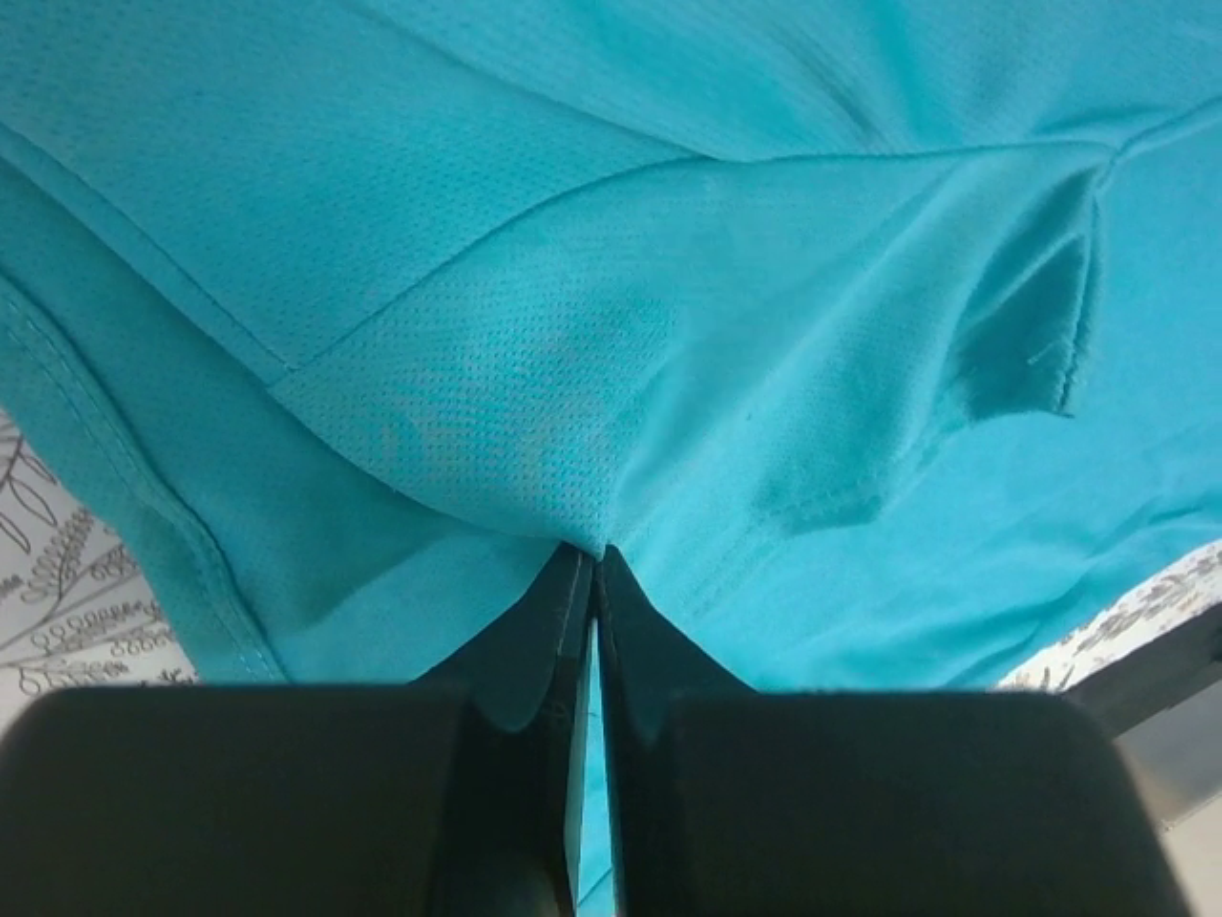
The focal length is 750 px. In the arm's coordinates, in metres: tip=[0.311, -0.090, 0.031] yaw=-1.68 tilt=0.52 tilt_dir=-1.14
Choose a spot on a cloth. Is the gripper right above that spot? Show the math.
Cloth: pixel (575, 383)
Spot straight below the gripper: (556, 509)
Gap right in the picture ≈ 0.001 m
Gap up in the picture ≈ 0.034 m
Picture right, in the arm's axes = (cos(yaw), sin(yaw)) = (cos(-1.68), sin(-1.68)) = (-0.109, -0.994)
Picture up, in the arm's axes = (-sin(yaw), cos(yaw)) = (0.994, -0.109)
Move = gap right × picture right + gap up × picture up = 0.001 × (-0.109, -0.994) + 0.034 × (0.994, -0.109) = (0.034, -0.005) m
Goal = tip + move = (0.311, -0.090) + (0.034, -0.005) = (0.345, -0.095) m
Distance to move = √(0.034² + (-0.005)²) = 0.034 m
Lined up (within 0.02 m)? 0.034 ≥ 0.02, so no
